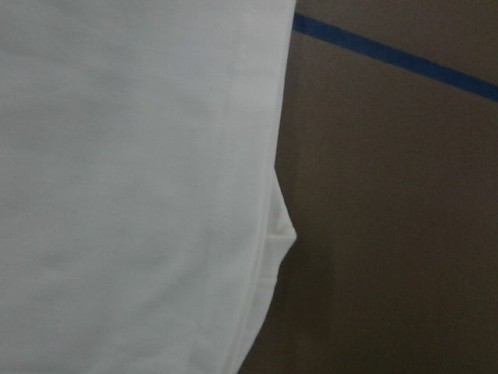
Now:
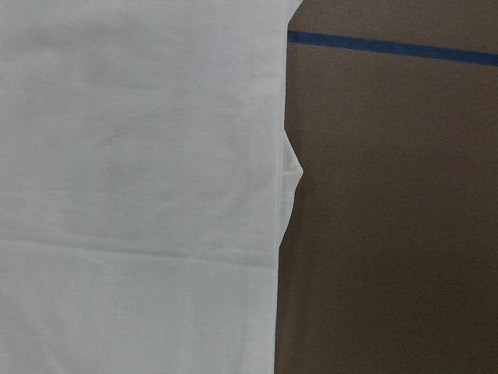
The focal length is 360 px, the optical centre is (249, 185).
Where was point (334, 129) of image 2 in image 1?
[346, 175]
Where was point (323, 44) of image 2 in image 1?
[343, 45]
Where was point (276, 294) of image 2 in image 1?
out of view
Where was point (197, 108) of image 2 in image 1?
[134, 107]
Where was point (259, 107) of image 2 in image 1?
[239, 123]
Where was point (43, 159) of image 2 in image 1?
out of view
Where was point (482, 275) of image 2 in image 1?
out of view
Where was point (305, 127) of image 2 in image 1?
[304, 165]
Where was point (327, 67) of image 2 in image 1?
[345, 80]
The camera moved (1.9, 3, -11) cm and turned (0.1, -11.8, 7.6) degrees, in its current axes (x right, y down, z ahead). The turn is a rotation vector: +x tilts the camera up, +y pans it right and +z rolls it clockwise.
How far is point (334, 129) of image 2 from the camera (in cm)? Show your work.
Same point in image 1: (346, 175)
Lens distortion: small
Without the rotation = (346, 175) rotated by (-0.1, 11.8, -7.6) degrees = (429, 156)
Disparity in x = 429 - 334 = 95 px
Pixels from centre = 429 - 249 = 180 px
Depth = (focal length * move right - pixels from centre * move ahead) / disparity = (360 * 1.9 - 180 * (-11)) / 95 = (684 - (-1980)) / 95 = 2664 / 95 = 28.0 cm
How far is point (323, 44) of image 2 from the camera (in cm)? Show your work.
Same point in image 1: (343, 45)
Lens distortion: small
Without the rotation = (343, 45) rotated by (-0.1, 11.8, -7.6) degrees = (406, 18)
Disparity in x = 406 - 323 = 83 px
Pixels from centre = 406 - 249 = 157 px
Depth = (focal length * move right - pixels from centre * move ahead) / disparity = (360 * 1.9 - 157 * (-11)) / 83 = (684 - (-1727)) / 83 = 2411 / 83 = 29.0 cm
